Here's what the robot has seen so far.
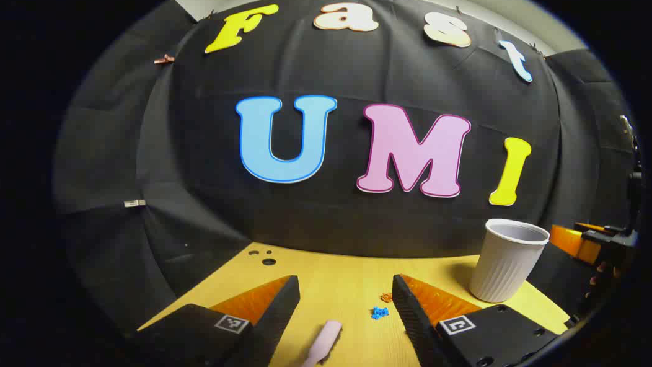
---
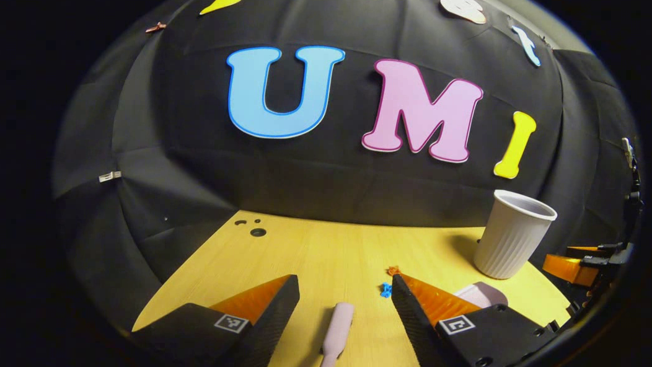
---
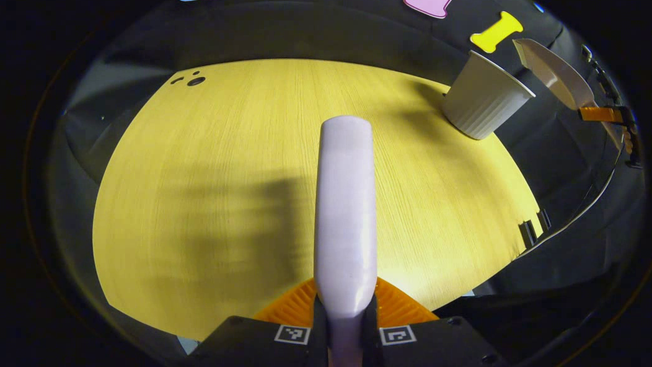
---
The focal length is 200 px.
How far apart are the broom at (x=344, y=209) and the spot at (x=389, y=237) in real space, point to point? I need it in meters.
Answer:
0.158 meters
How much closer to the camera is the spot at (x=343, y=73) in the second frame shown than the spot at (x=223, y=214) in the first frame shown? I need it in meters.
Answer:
0.242 meters
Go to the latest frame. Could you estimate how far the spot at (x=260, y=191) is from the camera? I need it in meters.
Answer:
0.242 meters
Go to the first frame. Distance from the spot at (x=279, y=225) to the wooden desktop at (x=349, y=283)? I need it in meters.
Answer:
0.331 meters
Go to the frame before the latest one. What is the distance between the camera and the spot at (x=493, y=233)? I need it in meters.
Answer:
0.395 meters
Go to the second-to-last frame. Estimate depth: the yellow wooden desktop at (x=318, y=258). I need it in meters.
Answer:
0.492 meters
